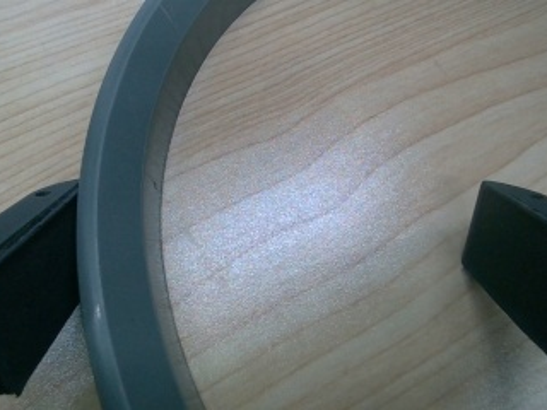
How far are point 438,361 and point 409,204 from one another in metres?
0.040

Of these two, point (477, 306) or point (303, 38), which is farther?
point (303, 38)

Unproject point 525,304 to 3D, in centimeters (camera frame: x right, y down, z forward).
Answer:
(4.9, 1.9, 7.3)

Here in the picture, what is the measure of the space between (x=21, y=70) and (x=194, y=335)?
0.099 m

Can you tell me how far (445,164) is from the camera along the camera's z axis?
10.9cm

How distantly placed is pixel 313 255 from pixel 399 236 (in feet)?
0.078

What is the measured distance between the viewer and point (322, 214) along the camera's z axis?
10.1 centimetres

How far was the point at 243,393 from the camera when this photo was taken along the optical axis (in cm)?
8.3

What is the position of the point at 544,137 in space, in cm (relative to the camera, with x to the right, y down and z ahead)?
(8.2, -2.1, 11.5)

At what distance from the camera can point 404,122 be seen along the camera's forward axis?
114 mm

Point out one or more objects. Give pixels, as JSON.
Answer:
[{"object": "ring", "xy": [117, 212]}]

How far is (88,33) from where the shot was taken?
0.121 m

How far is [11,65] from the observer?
114 mm

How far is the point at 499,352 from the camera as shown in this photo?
0.090 meters

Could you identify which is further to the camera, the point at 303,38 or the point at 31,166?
the point at 303,38

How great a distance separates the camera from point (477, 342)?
3.57 inches

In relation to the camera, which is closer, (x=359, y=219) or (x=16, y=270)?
(x=16, y=270)

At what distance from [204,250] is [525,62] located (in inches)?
4.81
